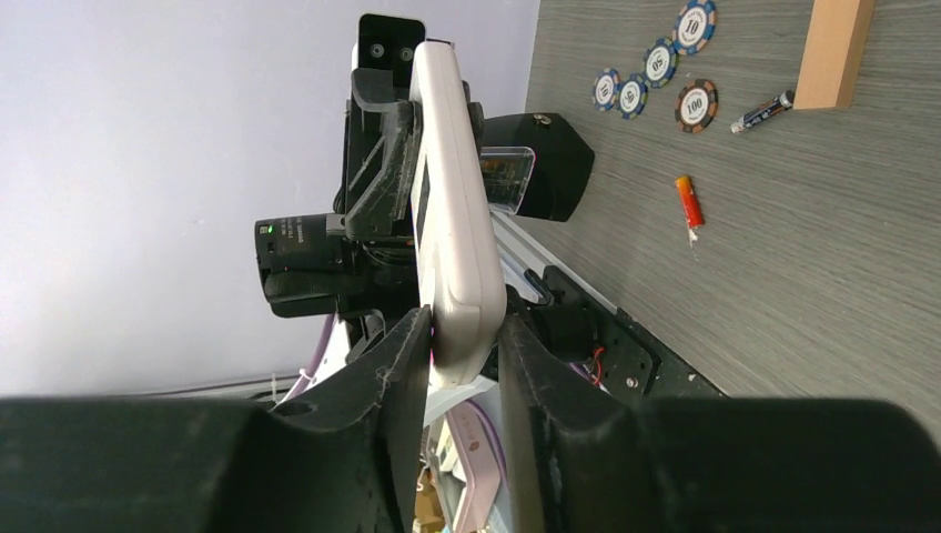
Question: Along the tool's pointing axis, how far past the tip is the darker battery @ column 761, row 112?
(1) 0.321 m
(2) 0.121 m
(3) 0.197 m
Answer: (3) 0.197 m

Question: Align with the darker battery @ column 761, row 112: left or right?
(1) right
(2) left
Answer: (1) right

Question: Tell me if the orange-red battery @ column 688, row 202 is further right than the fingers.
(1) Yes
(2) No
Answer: (1) Yes

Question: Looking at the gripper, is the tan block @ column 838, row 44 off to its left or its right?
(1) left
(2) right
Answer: (2) right

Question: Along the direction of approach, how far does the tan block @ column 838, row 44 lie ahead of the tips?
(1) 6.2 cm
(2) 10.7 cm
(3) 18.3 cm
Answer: (3) 18.3 cm

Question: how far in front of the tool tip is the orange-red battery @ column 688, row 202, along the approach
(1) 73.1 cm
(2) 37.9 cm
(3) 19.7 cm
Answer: (3) 19.7 cm

